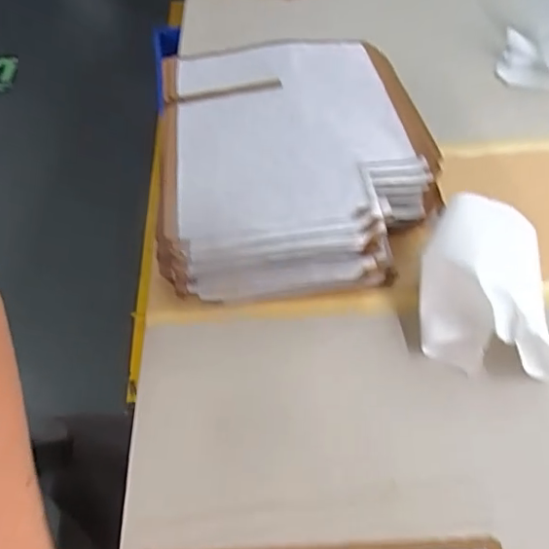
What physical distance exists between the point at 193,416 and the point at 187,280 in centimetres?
9.0

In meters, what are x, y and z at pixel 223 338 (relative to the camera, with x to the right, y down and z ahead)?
(-0.036, 0.045, 0.385)

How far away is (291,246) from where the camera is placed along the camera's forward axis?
1.188ft

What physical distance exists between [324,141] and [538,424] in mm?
247

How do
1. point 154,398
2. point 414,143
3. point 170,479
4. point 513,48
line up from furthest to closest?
1. point 513,48
2. point 414,143
3. point 154,398
4. point 170,479

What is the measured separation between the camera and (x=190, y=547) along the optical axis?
0.30 metres

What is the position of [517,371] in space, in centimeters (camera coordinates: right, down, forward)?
(15.5, 6.2, 35.0)

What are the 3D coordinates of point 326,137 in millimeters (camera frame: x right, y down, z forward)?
(40, -106, 424)

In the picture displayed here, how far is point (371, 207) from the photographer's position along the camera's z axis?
1.233 feet

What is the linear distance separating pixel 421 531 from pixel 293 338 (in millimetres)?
143

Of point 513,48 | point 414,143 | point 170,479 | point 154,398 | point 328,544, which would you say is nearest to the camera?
point 328,544

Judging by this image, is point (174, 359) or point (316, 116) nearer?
point (174, 359)

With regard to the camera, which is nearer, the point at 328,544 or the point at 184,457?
the point at 328,544

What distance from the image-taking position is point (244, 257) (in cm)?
36.5

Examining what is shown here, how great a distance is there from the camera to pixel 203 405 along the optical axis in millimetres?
353

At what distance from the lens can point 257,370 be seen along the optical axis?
14.42 inches

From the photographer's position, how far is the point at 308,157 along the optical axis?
16.37 inches

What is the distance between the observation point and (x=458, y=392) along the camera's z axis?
34.9 cm

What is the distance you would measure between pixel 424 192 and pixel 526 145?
165mm

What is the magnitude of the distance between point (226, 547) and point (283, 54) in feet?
1.36

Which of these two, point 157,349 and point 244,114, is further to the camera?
point 244,114

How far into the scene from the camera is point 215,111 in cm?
46.4

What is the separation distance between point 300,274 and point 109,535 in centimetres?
25.4
